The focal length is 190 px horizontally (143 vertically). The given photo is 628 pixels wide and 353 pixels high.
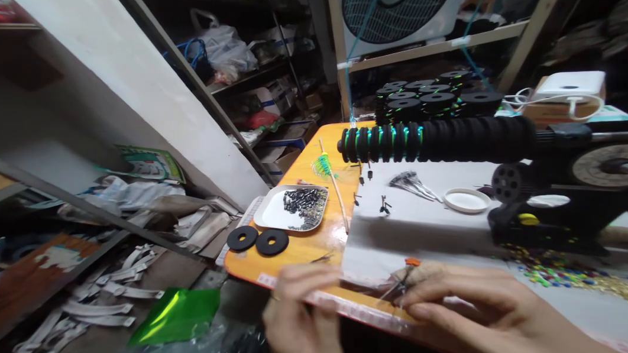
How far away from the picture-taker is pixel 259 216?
15.12 inches

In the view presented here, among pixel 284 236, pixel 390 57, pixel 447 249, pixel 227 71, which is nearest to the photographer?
pixel 447 249

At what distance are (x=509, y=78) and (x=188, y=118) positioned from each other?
3.356ft

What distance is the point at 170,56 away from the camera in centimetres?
64.1

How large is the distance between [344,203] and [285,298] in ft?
0.800

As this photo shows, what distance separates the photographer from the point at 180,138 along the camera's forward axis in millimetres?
659

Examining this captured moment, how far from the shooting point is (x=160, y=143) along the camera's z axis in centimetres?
63.3

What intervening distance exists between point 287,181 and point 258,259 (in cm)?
22.9

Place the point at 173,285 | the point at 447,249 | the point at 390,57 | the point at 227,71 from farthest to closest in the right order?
1. the point at 227,71
2. the point at 173,285
3. the point at 390,57
4. the point at 447,249

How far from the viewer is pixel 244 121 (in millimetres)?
1166

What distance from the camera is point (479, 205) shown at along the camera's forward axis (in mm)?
307

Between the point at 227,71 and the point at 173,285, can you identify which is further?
the point at 227,71

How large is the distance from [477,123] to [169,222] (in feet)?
3.613

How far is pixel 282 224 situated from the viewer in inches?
14.03

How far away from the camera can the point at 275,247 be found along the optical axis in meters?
0.312

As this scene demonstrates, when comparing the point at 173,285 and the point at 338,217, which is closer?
the point at 338,217

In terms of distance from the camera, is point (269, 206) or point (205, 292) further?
point (205, 292)

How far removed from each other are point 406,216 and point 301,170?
277 millimetres

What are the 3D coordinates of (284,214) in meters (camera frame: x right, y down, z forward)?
(-0.060, 0.101, 0.374)

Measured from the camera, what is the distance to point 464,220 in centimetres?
29.4

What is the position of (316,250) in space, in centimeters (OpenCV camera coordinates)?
(0.3, 15.6, 30.8)

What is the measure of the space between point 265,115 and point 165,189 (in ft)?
2.674

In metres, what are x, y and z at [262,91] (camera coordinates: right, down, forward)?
(-0.348, -0.755, 1.211)
